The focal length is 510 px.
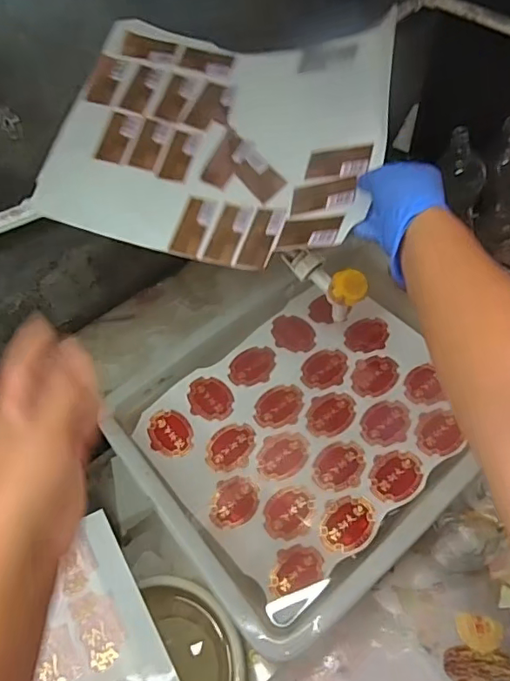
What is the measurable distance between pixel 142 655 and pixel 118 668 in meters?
0.025

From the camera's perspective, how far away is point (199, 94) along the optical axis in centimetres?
63.0

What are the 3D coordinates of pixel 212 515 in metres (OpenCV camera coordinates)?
(-0.051, 0.213, 0.619)

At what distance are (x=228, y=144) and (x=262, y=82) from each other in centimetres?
8.9

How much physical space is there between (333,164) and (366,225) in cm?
9.2

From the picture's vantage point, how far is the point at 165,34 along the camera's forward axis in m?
0.652

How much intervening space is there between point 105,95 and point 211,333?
1.102 feet

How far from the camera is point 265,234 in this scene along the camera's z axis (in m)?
0.537

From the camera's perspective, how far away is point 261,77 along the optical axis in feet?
2.011

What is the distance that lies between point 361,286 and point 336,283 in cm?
2.9

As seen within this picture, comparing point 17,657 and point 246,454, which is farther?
point 246,454

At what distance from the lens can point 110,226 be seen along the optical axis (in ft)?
1.910

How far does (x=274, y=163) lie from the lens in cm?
56.6

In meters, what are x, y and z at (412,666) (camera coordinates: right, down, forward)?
(0.180, 0.374, 0.581)

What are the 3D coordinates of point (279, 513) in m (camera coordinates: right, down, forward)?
(0.029, 0.204, 0.603)

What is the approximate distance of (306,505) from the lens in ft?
1.963

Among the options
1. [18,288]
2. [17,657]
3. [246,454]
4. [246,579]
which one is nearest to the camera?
[17,657]

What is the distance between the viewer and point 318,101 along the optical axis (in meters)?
0.562

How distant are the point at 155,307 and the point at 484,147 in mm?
632

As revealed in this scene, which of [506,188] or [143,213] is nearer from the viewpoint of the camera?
[143,213]

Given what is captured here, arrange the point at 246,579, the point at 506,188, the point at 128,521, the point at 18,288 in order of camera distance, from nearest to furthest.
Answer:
the point at 246,579
the point at 128,521
the point at 18,288
the point at 506,188

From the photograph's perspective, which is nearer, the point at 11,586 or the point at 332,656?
the point at 11,586

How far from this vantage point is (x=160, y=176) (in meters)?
0.596
